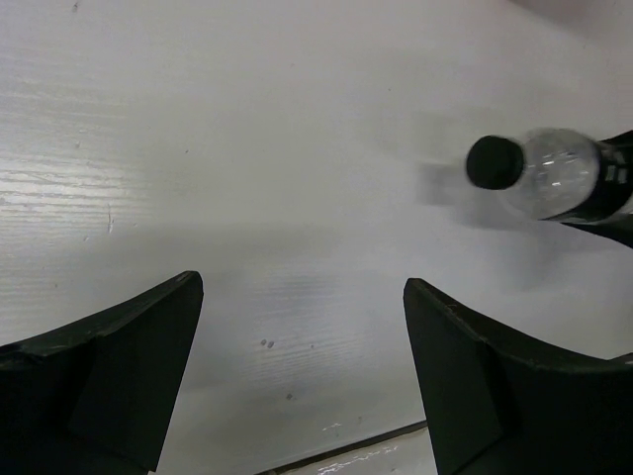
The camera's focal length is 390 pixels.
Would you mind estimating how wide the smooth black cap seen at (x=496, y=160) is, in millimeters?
35 mm
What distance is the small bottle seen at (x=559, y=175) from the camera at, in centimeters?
23.4 cm
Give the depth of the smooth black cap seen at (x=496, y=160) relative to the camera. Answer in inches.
9.3 in
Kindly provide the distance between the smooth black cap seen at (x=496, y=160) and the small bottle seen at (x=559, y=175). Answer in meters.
0.039 m
